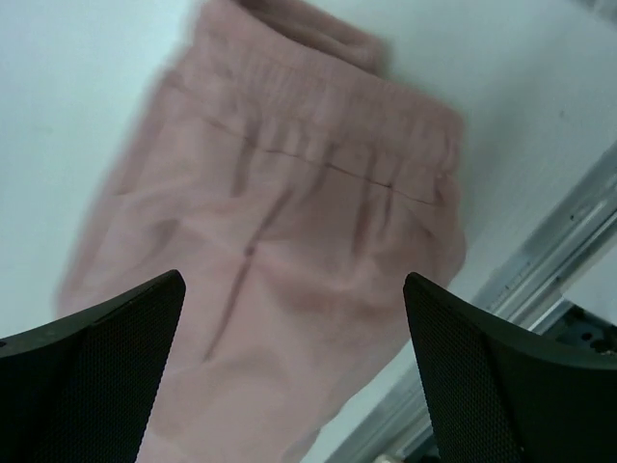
How much reach is still needed along the approach axis to get level with the pink fabric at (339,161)? Use cm. Return JSON. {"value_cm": 8.0}
Relative to the gripper, how far over to the left or right is the pink fabric? Use cm. Return JSON. Positive means left. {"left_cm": -2.3}
